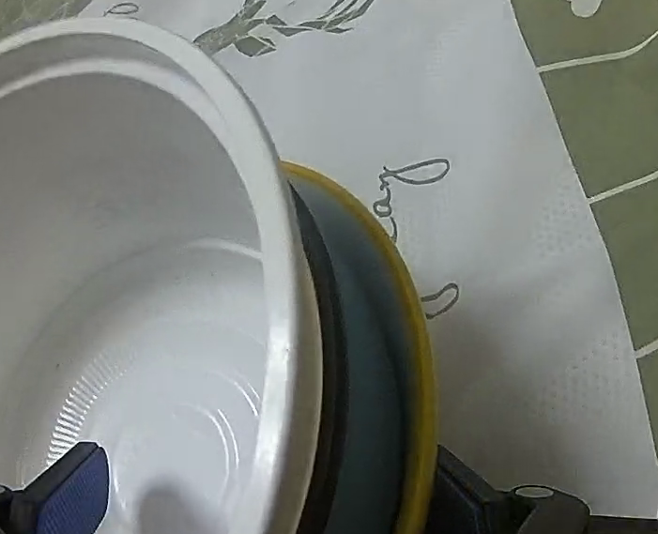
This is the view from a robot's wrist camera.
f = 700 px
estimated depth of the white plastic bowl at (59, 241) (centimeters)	14
